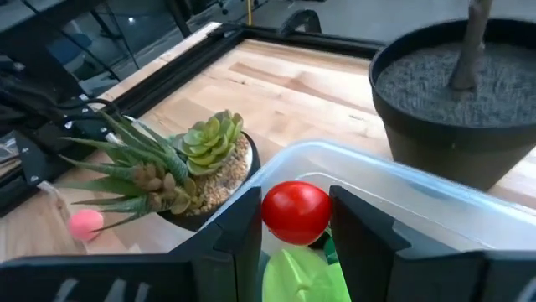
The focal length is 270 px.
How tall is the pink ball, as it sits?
It's 1.0 inches tall.
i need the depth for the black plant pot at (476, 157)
I'd say 6.3 inches.
